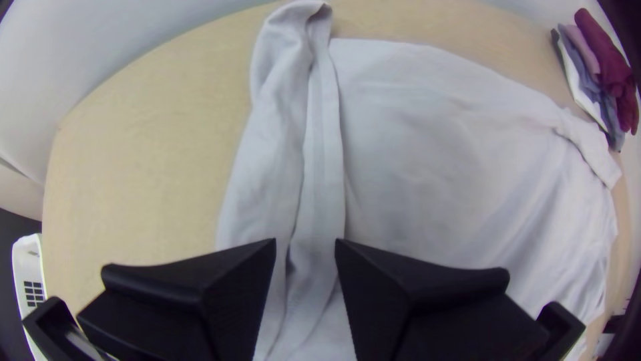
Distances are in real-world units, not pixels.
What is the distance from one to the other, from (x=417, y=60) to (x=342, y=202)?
15.6 centimetres

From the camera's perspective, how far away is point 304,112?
0.538ft

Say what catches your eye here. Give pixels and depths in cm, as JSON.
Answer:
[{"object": "shirt", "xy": [320, 168], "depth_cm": 14.9}]

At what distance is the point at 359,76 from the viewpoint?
0.573 ft

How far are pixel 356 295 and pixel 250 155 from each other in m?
0.108

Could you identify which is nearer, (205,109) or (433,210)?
(433,210)

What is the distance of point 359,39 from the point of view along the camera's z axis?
189 mm

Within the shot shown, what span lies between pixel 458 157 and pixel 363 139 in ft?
0.253

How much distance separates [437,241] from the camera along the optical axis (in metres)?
0.133

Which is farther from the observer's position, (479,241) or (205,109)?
(205,109)

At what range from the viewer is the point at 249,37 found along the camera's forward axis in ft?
0.675

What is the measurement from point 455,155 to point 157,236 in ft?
0.795

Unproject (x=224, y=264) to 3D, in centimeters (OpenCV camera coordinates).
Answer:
(-2.3, 2.3, 6.0)

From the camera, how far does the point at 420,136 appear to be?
0.154 metres

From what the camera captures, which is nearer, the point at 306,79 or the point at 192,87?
the point at 306,79

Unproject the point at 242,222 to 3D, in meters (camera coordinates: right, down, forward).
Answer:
(-0.039, 0.024, 0.140)

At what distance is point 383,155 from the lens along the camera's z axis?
0.504 feet

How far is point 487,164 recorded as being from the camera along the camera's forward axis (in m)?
0.142
